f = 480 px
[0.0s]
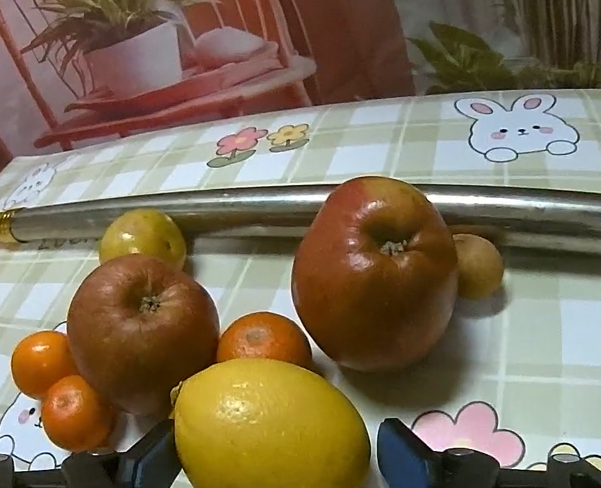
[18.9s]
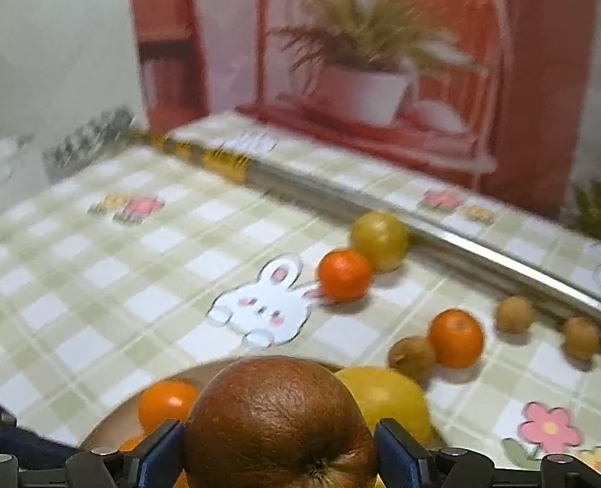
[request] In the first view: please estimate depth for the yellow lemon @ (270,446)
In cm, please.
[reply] Roughly 11.4 centimetres.
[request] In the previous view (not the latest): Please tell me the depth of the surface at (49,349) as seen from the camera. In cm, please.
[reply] Roughly 22.1 centimetres.
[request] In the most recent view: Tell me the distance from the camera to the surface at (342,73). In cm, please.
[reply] Roughly 76.7 centimetres.
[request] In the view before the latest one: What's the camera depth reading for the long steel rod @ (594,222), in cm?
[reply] Roughly 18.7 centimetres.
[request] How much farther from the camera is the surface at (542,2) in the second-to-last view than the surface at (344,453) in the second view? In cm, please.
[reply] 32.5 centimetres.
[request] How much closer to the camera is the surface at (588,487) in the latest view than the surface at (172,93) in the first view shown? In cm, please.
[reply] 56.3 centimetres.
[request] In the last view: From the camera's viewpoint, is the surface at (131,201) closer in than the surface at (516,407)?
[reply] No.
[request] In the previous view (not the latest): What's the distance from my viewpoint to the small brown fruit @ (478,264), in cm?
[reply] Roughly 19.3 centimetres.
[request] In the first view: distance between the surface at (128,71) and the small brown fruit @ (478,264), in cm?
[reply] Roughly 58.3 centimetres.
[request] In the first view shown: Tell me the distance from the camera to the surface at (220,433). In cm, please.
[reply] Roughly 11.6 centimetres.
